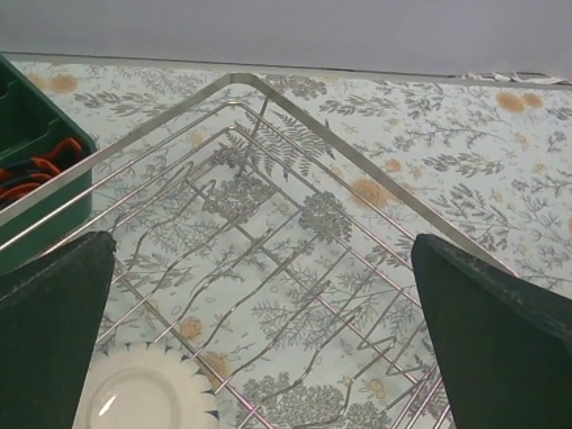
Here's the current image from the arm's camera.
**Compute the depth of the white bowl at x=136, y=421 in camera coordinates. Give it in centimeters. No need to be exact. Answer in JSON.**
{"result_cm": 31}

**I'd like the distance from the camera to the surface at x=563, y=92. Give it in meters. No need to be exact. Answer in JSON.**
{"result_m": 0.74}

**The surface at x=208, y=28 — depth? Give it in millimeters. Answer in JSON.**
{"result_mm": 598}

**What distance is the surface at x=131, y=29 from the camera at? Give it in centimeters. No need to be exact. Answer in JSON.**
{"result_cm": 58}

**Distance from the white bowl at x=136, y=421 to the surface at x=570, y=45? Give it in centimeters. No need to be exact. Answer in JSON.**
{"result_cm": 74}

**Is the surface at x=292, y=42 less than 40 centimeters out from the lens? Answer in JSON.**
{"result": false}

